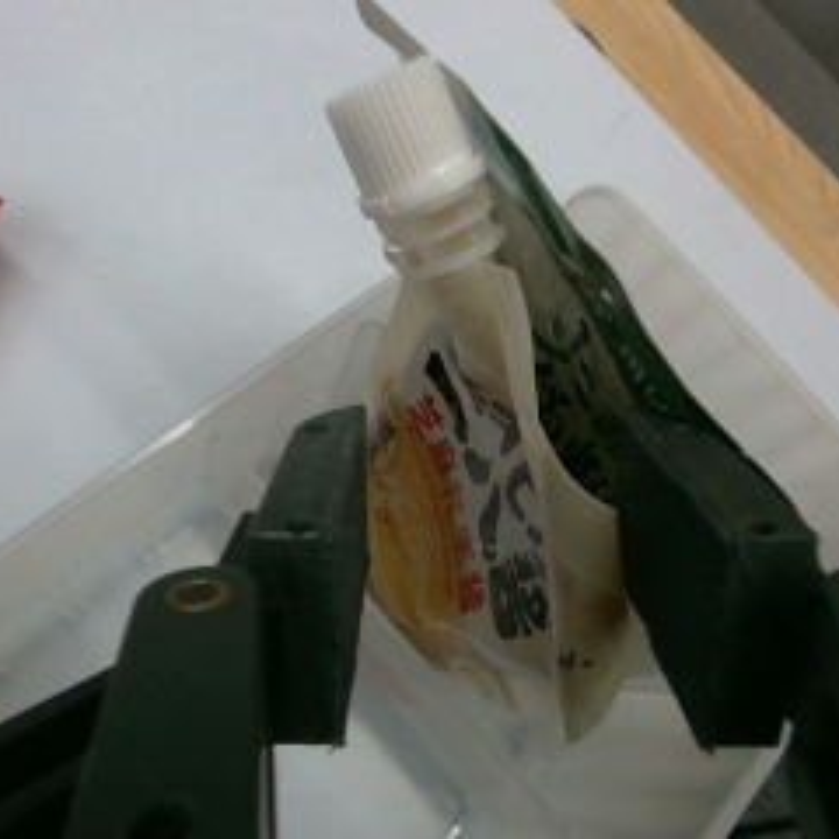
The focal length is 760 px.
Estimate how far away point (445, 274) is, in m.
0.09
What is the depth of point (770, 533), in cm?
7.0
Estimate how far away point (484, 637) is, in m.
0.14
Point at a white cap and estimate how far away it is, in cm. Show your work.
Position in the image: (410, 155)
Opposite edges: (375, 81), (429, 202)
Size in the image = √((429 - 375)² + (202 - 81)²) = 133 px
Actual size ≈ 1.5 cm
Distance = focal length × actual size / size in the image = 760 × 1.5 / 133 = 8.6 cm
